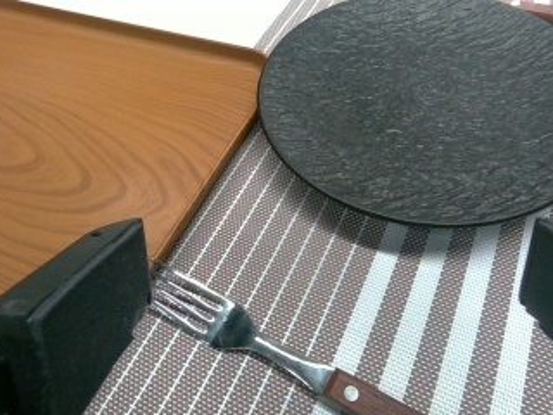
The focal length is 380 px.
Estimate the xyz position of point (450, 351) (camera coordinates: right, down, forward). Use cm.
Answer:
(8.0, 6.6, 16.8)

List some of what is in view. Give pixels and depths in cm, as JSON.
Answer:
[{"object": "wooden handle", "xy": [365, 396], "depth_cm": 15.3}]

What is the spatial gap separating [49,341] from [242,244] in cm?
15.5

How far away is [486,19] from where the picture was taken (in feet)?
0.850

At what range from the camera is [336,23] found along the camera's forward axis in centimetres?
27.8

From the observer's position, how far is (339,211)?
0.215 m

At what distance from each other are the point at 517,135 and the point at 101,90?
0.963 feet

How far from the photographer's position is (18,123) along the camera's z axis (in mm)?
288

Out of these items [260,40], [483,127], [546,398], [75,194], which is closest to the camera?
[546,398]

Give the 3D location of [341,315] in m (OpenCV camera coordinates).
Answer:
(0.032, 0.053, 0.184)

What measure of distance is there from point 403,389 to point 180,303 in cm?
11.5

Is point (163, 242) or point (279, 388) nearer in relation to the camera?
point (279, 388)

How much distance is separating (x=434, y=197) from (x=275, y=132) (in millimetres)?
97

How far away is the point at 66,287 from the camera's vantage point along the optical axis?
2.49 inches

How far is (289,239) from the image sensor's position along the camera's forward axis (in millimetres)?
210

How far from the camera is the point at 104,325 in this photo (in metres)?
0.073

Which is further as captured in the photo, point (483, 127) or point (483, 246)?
point (483, 127)

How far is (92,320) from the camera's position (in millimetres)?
69
